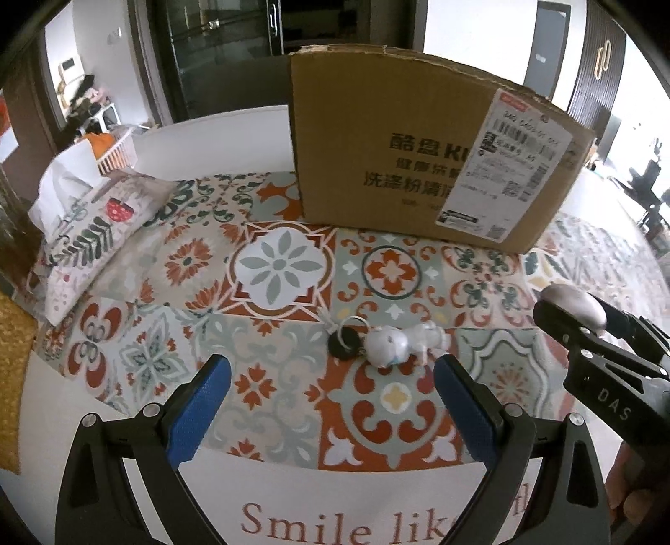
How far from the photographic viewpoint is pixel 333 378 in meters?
0.159

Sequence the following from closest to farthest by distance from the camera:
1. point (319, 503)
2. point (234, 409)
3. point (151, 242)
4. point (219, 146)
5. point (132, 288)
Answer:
point (319, 503)
point (234, 409)
point (132, 288)
point (151, 242)
point (219, 146)

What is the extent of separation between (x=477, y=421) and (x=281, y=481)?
0.399 ft

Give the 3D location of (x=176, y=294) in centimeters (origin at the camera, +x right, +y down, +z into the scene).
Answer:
(-13.5, 0.8, 19.4)

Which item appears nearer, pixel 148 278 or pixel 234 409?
pixel 234 409

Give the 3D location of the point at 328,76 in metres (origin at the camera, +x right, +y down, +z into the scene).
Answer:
(-0.002, -0.124, 0.117)

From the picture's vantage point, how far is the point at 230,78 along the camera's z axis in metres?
0.442

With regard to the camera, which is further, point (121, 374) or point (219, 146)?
point (219, 146)

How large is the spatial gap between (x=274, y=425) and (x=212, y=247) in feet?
0.541

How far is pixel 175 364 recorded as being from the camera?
16.1 cm

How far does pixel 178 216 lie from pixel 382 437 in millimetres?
293

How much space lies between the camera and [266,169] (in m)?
0.294

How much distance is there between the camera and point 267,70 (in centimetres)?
43.3

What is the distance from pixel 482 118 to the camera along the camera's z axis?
0.118 meters

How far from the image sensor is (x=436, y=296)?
192 millimetres

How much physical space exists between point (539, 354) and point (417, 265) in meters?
0.136

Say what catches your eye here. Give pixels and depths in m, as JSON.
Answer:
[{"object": "small white figurine keychain", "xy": [398, 344], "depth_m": 0.146}]

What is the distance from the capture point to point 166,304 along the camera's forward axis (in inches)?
7.42
